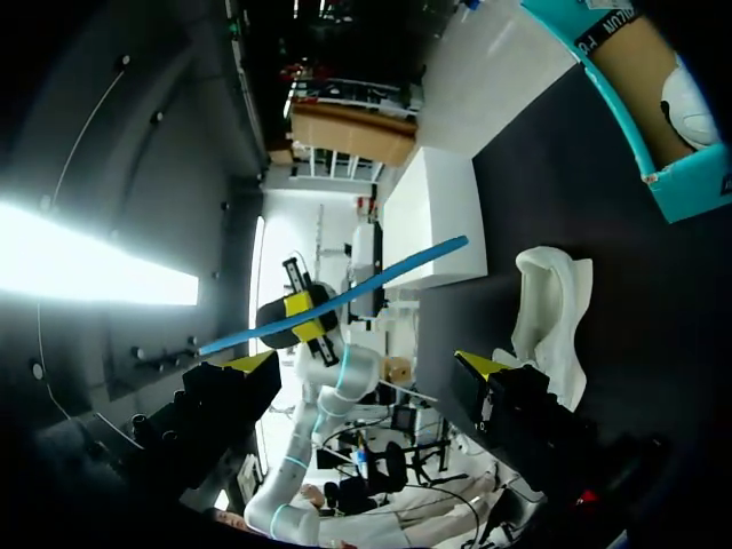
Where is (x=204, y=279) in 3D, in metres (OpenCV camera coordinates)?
(-3.024, 0.197, 3.787)

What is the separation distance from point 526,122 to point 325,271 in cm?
447.3

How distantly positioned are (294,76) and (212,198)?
2691 mm

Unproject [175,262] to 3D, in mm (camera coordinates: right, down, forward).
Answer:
(-2862, -99, 2808)

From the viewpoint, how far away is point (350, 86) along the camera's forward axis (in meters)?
2.59

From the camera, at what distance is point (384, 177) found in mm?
4535

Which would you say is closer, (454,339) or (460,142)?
(454,339)

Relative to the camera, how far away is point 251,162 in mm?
4187

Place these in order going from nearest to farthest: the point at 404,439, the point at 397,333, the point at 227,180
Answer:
1. the point at 404,439
2. the point at 397,333
3. the point at 227,180

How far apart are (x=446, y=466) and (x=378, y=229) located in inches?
87.39

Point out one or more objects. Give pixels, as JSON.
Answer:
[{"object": "shoebox", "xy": [641, 114]}, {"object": "insole", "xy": [343, 296]}]

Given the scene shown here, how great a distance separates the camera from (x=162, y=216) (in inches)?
92.62

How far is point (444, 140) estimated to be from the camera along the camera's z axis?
2156 mm

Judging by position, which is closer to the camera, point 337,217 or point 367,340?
point 367,340

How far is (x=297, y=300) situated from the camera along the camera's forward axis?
233 millimetres

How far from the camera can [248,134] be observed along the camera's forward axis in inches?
138.76

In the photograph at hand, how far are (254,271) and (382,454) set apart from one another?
13.418 ft

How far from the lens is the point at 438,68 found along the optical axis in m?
2.08
